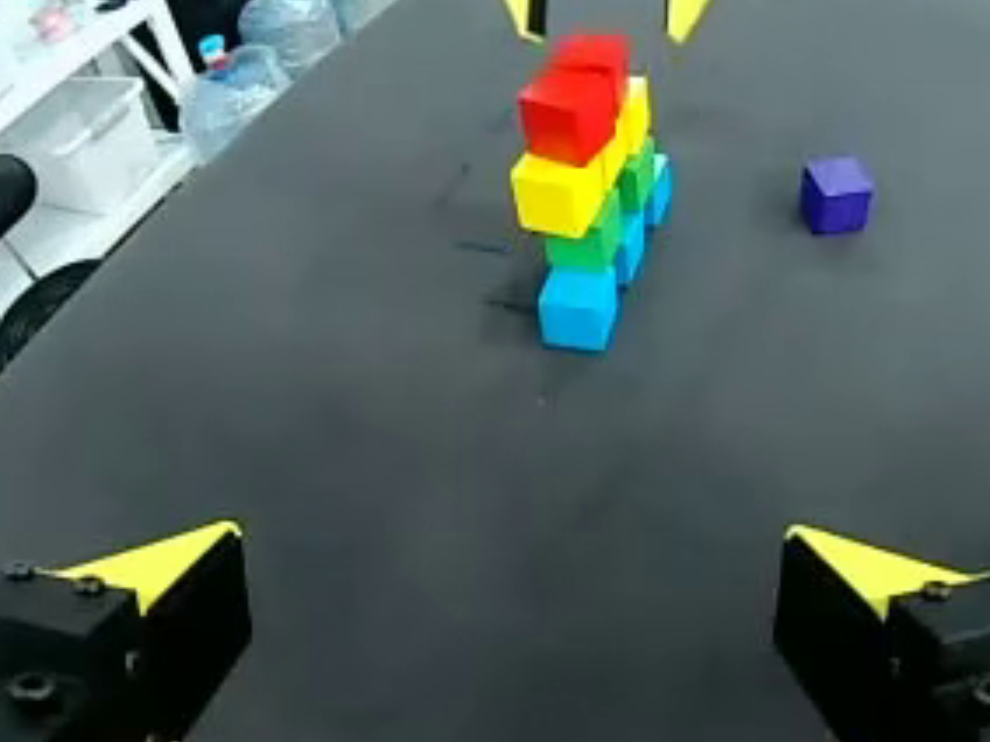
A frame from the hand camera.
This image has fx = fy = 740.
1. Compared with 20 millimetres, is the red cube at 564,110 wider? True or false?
true
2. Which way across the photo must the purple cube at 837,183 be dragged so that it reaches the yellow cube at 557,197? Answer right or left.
left
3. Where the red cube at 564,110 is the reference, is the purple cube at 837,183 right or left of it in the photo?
right
